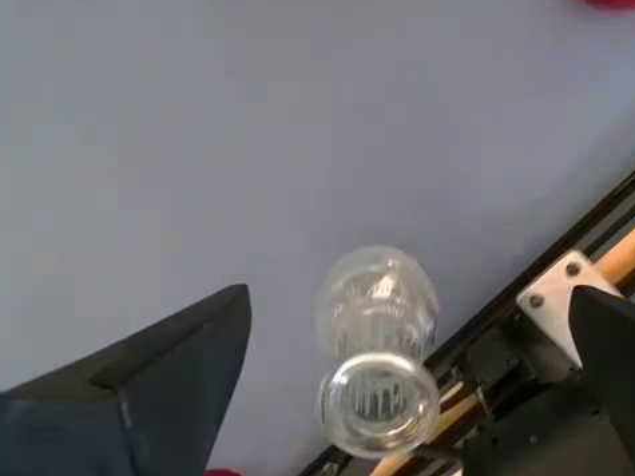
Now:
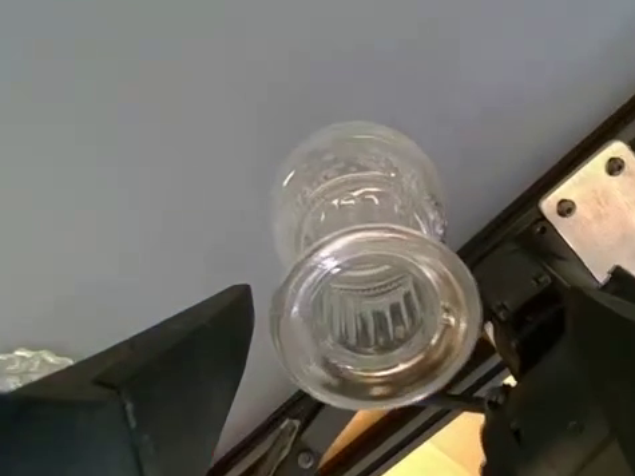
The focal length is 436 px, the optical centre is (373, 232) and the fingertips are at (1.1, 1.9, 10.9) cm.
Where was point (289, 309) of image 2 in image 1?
[329, 397]
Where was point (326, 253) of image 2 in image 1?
[350, 360]
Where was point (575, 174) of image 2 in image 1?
[543, 275]
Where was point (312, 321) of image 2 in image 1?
[342, 403]
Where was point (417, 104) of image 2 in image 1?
[421, 224]
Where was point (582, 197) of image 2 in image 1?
[548, 293]
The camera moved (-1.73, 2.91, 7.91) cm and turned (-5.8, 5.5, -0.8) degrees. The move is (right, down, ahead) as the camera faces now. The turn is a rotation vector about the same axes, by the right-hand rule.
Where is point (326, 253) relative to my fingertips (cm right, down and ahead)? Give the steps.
In image 1: (350, 360)
Lens distortion: small
Without the rotation = (350, 360) rotated by (5.8, -5.5, 0.8) degrees = (307, 314)
Shift in y = 314 − 253 = 61 px
Pixels from centre = 314 − 232 = 82 px
Depth = (focal length × move down − pixels from centre × move ahead) / shift = (436 × 2.91 − 82 × 7.91) / 61 = (1268.76 − 648.62) / 61 = 620.14 / 61 = 10.2 cm
Right of the camera = (x − centre x) × depth / focal length = (326 − 373) × 10.2 / 436 = -1.1 cm
Down from the camera = (y − centre y) × depth / focal length = (253 − 232) × 10.2 / 436 = 0.5 cm
Offset = (right, down, depth) − fingertips = (-1.1, 0.5, 10.2) − (1.1, 1.9, 10.9) = (-2.2, -1.4, -0.7) cm
Would the fingertips close on that exact spot? maybe
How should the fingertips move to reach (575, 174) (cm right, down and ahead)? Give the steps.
In image 1: (543, 275)
Lens distortion: small
Without the rotation = (543, 275) rotated by (5.8, -5.5, 0.8) degrees = (495, 232)
Shift in x = 495 − 575 = -80 px
Pixels from centre = 495 − 373 = 122 px
Depth = (focal length × move right − pixels from centre × move ahead) / shift = (436 × (-1.73) − 122 × 7.91) / (-80) = (-754.28 − 965.02) / (-80) = -1719.3 / (-80) = 21.5 cm
Right of the camera = (x − centre x) × depth / focal length = (575 − 373) × 21.5 / 436 = 10.0 cm
Down from the camera = (y − centre y) × depth / focal length = (174 − 232) × 21.5 / 436 = -2.9 cm
Offset = (right, down, depth) − fingertips = (10.0, -2.9, 21.5) − (1.1, 1.9, 10.9) = (8.9, -4.8, 10.6) cm
Would the fingertips close on that exact spot? no
